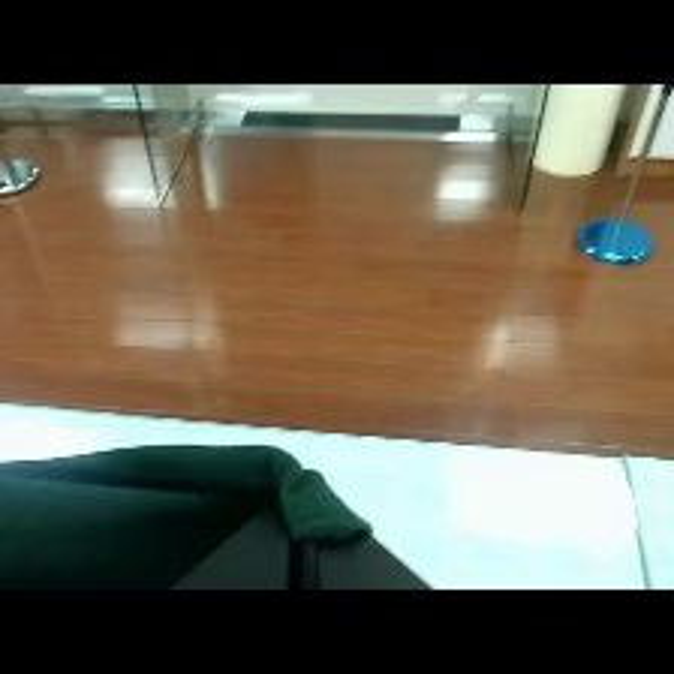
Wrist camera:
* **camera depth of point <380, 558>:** 0.153 metres
